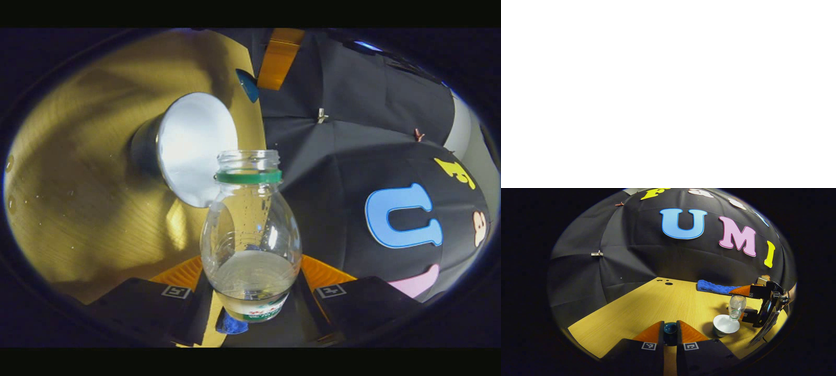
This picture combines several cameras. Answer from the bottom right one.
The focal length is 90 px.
Input: The cup at 725,324 is how far from the camera? Round it. Use a full sentence.
Output: The cup at 725,324 appears at a camera distance of 15 cm.
Input: From where this photo was taken, how far away is the spot at pixel 712,335? Round it. Use a full sentence.
Output: The camera depth at the spot at pixel 712,335 is 16 cm.
Input: When you look at this picture and think about how far things are from the camera, which would you say is nearer, the spot at pixel 626,326 or the spot at pixel 666,248? Use a full sentence.
Output: The spot at pixel 626,326 and the spot at pixel 666,248 differ in depth, and the closer of them is the spot at pixel 626,326.
Input: Tell me which of the spot at pixel 722,263 and the spot at pixel 687,337 sits nearer to the lens. Use a full sentence.
Output: Comparing the spot at pixel 722,263 with the spot at pixel 687,337, the nearer to the camera is the spot at pixel 687,337.
Input: Which of the two, the spot at pixel 678,274 or the spot at pixel 711,330, is further from the camera? Use a full sentence.
Output: Of the spot at pixel 678,274 and the spot at pixel 711,330, the one with the larger depth is the spot at pixel 678,274.
